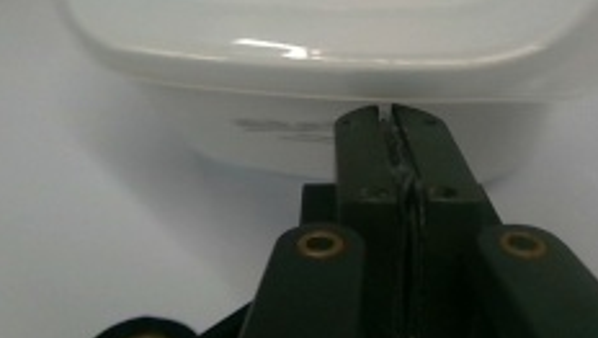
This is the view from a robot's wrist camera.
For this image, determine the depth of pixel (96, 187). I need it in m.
approximately 0.176 meters
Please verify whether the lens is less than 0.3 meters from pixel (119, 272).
yes
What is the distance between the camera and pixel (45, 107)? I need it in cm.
approximately 19.4 centimeters
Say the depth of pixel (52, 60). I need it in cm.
approximately 20.2 centimeters
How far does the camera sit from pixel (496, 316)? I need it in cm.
approximately 6.4 centimeters
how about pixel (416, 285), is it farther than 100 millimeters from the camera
no
